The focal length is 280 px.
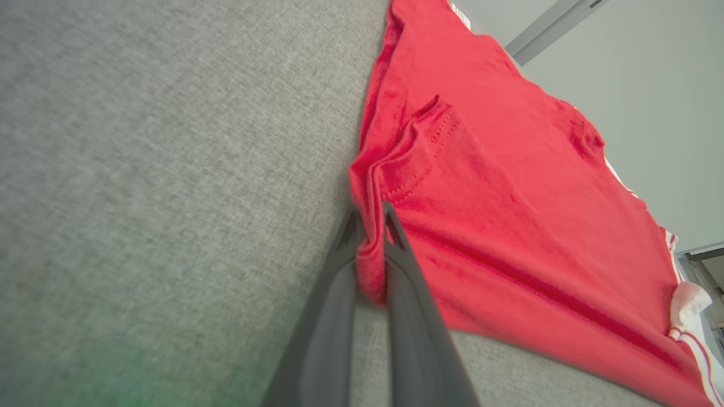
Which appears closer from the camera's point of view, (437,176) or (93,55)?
(93,55)

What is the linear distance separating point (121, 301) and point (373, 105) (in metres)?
0.106

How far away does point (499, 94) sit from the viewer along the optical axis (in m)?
0.199

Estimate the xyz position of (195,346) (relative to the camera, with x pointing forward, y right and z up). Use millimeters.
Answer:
(64, -39, -36)

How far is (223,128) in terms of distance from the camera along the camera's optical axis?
3.30 inches

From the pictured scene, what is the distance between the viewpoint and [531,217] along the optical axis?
0.146 m

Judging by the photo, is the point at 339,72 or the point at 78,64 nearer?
the point at 78,64

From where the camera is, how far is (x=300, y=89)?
0.104 meters

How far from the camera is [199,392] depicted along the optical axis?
2.42 inches

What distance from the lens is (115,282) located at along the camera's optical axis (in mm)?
60

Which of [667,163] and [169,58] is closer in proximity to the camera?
[169,58]

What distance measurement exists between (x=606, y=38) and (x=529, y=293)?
26.33 inches

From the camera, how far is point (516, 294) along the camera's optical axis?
0.126 metres

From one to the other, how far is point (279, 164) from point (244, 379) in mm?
60

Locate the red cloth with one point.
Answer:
(371, 248)

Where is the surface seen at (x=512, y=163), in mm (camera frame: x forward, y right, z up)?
(173, 94, 20)

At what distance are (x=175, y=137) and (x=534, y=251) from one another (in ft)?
0.532

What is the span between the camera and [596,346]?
14.2cm
